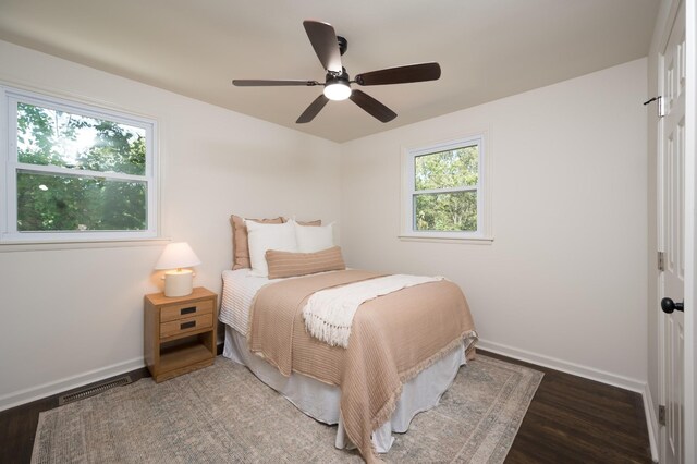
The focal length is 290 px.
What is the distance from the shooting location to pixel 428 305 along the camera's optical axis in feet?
6.77

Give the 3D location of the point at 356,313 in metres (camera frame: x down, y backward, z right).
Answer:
(0.48, -1.70, 0.05)

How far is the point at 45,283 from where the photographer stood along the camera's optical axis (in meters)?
2.12

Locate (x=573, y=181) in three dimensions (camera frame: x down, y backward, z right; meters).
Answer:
(-0.42, -2.41, 1.87)

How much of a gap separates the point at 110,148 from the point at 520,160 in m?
3.63

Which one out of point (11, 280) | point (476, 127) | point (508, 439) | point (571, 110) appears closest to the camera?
point (508, 439)

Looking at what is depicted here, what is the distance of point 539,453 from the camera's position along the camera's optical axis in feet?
5.24

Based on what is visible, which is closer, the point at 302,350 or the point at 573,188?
the point at 302,350

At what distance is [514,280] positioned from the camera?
273 cm

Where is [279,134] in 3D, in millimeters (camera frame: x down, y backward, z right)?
(-1214, -3611, -861)

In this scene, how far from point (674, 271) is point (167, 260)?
3226 millimetres

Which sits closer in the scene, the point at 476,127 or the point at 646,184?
the point at 646,184

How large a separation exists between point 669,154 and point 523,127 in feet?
4.50

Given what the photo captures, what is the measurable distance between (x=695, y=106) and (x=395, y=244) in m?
2.86

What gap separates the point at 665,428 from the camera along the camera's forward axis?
140 centimetres

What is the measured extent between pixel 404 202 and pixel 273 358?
234cm

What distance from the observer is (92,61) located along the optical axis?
221cm

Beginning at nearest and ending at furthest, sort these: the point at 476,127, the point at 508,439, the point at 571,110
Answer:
1. the point at 508,439
2. the point at 571,110
3. the point at 476,127

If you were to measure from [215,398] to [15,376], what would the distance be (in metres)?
1.35

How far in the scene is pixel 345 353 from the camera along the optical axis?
1.64 m

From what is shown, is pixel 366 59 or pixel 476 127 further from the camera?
pixel 476 127

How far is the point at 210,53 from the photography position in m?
2.11

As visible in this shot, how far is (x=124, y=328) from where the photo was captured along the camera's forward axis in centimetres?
247
